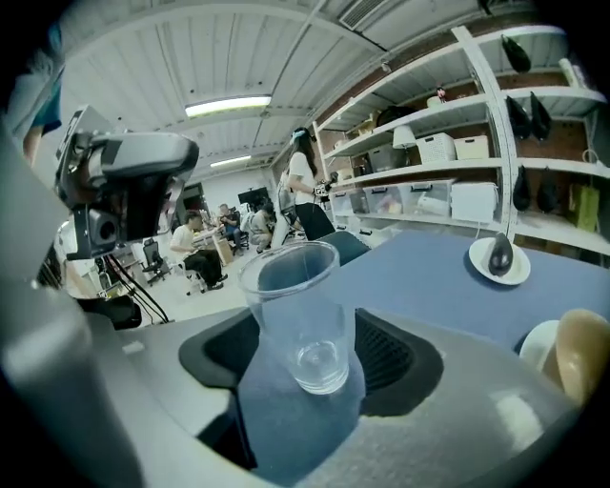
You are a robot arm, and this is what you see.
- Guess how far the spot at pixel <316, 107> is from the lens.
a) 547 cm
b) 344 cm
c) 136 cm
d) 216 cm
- d
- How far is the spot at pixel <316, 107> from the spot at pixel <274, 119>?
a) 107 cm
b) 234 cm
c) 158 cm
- a
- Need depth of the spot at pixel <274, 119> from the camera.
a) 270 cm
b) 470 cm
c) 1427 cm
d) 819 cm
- a
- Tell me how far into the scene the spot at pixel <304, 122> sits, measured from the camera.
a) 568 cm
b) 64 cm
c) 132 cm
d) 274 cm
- d
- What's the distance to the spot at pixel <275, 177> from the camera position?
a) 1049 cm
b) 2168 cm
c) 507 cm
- c
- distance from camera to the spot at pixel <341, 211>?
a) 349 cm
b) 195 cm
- b
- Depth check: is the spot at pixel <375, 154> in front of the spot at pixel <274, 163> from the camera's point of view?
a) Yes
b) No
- a
